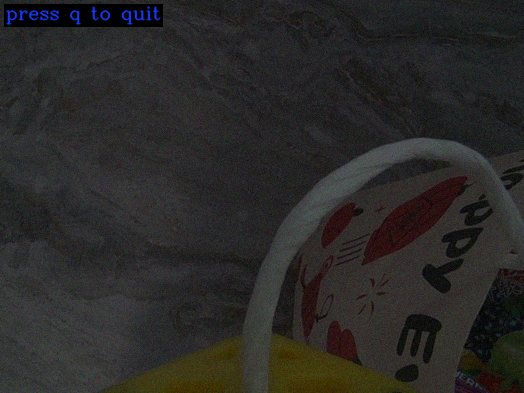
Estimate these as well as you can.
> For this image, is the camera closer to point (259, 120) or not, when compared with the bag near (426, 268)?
No
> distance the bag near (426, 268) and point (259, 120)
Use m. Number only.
0.277
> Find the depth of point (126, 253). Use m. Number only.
0.329
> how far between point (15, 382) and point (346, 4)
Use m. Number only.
0.478
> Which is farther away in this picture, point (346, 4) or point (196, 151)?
point (346, 4)
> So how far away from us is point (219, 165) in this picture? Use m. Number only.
0.363
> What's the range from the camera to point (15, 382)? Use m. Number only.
0.290
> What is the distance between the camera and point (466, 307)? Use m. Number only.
0.103
